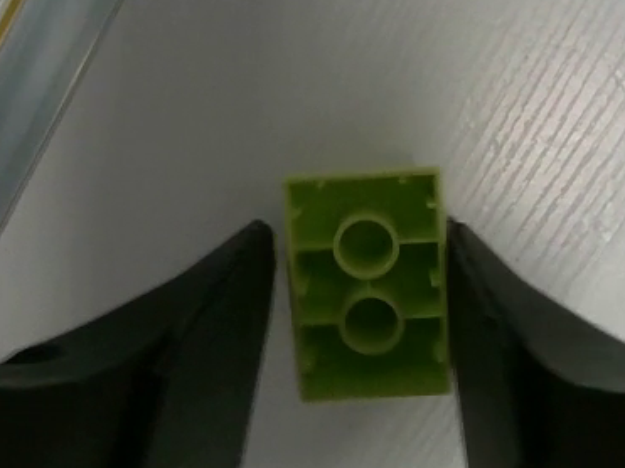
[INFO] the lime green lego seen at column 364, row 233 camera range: 13 centimetres.
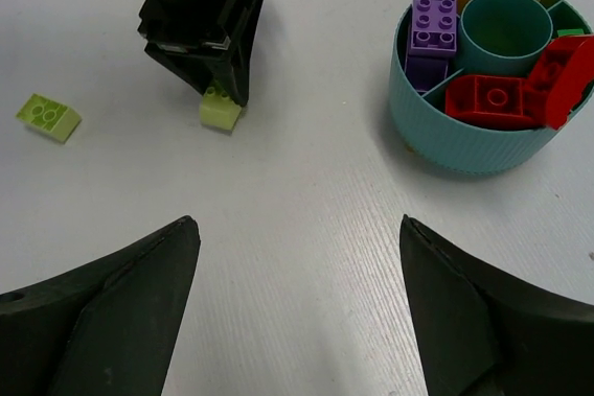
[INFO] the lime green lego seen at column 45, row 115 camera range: 40 centimetres.
